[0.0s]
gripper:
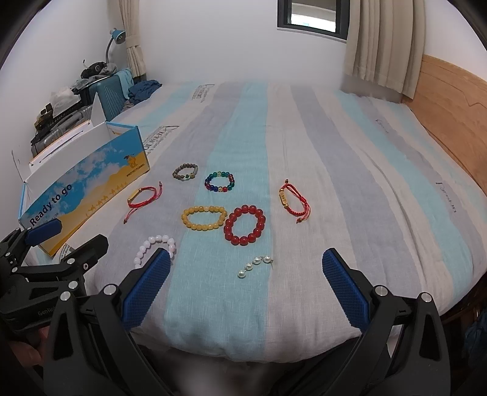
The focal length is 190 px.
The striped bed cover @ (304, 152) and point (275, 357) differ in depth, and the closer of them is point (275, 357).
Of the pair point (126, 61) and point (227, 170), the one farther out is point (126, 61).
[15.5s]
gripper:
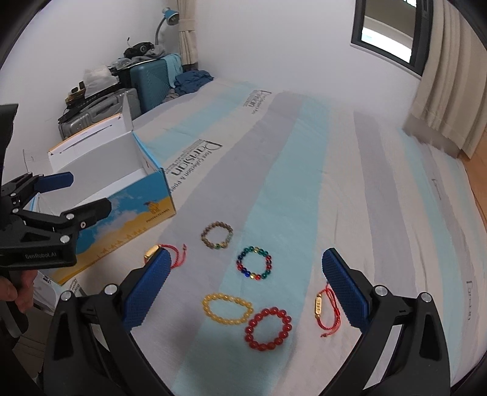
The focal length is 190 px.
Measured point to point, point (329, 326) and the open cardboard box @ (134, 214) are 16 inches apart.
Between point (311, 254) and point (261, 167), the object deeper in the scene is point (261, 167).
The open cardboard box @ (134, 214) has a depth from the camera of 12 inches.
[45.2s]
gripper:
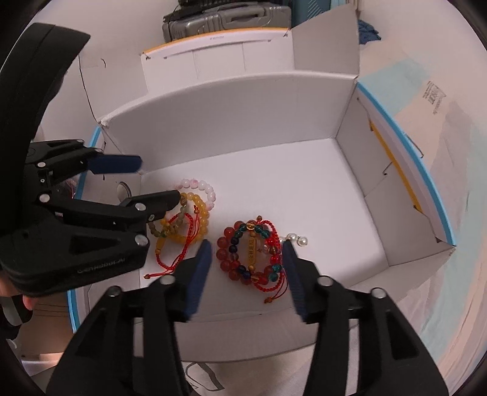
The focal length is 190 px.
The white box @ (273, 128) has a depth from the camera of 10 inches.
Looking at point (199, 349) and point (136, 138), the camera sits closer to point (199, 349).
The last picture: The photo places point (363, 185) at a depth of 9 inches.
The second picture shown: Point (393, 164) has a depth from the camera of 24 inches.
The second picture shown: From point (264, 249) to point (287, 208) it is 5 inches.
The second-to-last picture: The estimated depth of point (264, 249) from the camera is 13 inches.
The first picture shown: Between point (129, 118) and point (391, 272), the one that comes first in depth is point (391, 272).
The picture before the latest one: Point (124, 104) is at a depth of 17 inches.
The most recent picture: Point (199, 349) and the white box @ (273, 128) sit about 10 inches from each other.
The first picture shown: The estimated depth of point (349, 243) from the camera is 11 inches.
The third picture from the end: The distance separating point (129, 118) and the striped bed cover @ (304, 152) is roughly 34 inches.
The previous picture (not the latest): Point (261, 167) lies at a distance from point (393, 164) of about 24 inches.
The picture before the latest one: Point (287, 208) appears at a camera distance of 17 inches.
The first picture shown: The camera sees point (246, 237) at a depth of 11 inches.
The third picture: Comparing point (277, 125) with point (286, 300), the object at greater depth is point (277, 125).
